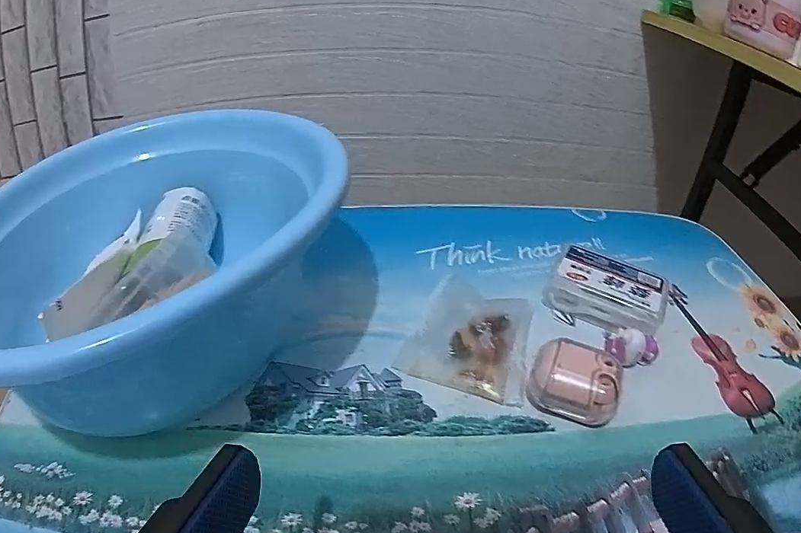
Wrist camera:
### Work out how far the little pink toy is from the camera's viewpoint. In centimetres, please. Answer in JSON.
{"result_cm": 25}

### wondering how long the white labelled box is
In centimetres, please. Answer in JSON.
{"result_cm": 8}

